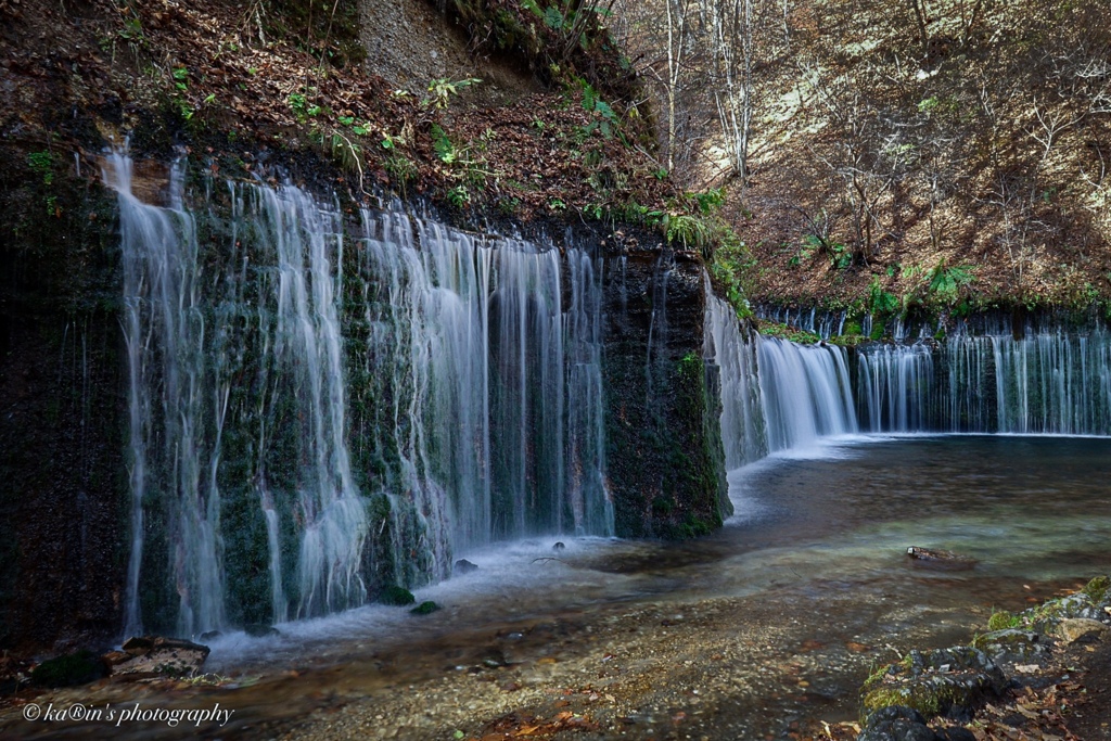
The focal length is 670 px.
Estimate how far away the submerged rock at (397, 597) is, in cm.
494.5
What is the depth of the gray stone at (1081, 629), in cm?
361.7
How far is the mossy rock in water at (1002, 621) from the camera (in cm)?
409.8
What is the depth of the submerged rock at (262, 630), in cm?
437.1
